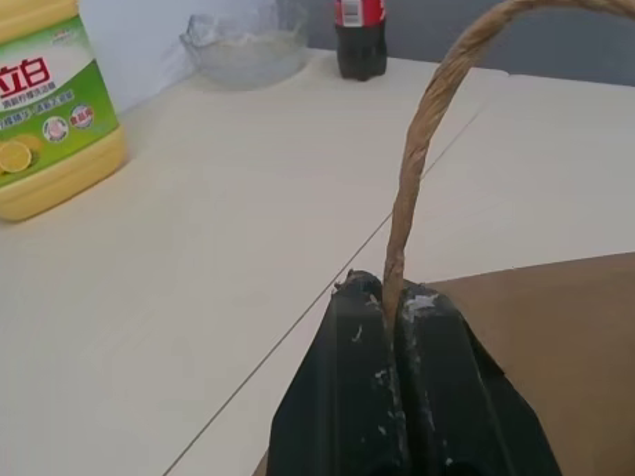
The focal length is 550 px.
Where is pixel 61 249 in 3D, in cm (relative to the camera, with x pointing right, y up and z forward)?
(-21.7, -0.9, 46.7)

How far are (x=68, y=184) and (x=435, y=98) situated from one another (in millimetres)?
506

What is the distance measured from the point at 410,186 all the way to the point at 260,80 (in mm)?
634

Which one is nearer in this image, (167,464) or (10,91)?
(167,464)

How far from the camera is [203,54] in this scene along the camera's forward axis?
2.185ft

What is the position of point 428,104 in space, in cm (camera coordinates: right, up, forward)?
(1.6, 2.0, 8.1)

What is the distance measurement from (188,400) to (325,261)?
0.454ft

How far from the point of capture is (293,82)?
27.51 inches

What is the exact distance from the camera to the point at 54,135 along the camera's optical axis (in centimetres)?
49.1

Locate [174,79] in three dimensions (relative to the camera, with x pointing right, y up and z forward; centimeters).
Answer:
(-19.3, 21.5, 74.5)

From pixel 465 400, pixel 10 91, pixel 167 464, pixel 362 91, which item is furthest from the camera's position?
pixel 362 91

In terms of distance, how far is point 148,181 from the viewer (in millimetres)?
540

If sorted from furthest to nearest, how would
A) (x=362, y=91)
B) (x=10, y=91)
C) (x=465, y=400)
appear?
(x=362, y=91) → (x=10, y=91) → (x=465, y=400)

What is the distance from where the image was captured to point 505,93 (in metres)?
0.581

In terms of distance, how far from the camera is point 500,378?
67mm

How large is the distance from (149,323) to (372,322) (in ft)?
1.075

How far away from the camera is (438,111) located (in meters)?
0.081

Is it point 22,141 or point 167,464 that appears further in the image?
point 22,141

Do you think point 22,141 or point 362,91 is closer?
point 22,141

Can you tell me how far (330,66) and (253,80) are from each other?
0.352 feet

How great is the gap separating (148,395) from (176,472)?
0.192 ft

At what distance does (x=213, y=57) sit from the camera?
66.2cm

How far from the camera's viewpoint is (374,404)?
6.1 centimetres
